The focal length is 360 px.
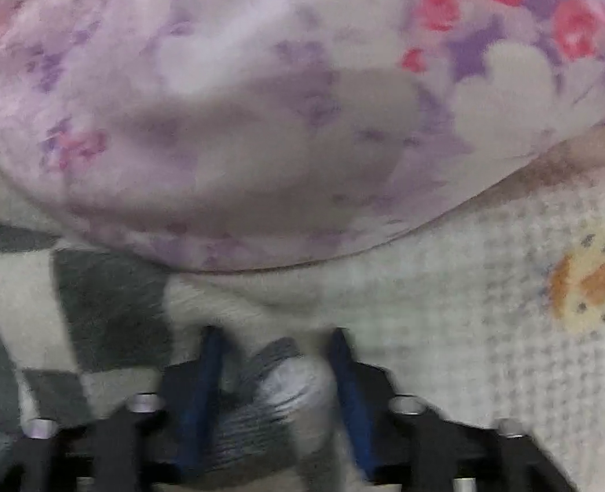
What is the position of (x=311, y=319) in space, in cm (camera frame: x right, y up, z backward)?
(0.3, -2.5, -11.9)

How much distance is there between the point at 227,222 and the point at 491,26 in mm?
86

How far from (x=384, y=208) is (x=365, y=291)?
3.1 cm

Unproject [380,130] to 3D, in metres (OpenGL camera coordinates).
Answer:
(0.018, 0.026, -0.076)

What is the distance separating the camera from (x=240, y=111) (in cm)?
7.5

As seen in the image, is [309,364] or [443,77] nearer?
[443,77]

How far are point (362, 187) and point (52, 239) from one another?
0.387 ft

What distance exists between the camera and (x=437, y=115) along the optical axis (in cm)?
7.2

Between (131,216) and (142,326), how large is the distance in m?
0.039

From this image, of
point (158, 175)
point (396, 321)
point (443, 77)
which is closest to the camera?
point (443, 77)

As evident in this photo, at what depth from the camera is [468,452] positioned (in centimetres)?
6.5

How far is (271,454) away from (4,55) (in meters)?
0.203

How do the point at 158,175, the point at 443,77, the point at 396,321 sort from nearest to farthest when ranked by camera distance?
the point at 443,77, the point at 158,175, the point at 396,321

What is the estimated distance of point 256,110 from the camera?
0.244 ft

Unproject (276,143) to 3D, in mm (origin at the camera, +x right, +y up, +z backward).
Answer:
(-6, 23, -78)

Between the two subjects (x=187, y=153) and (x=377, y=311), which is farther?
(x=377, y=311)

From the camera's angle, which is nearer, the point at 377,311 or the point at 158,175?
the point at 158,175

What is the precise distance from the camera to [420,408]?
0.076m

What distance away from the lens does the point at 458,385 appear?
110mm

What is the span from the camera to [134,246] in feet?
0.377

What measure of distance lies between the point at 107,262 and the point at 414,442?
114 millimetres

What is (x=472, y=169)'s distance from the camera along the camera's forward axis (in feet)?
0.281

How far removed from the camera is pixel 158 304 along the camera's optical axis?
0.116 meters
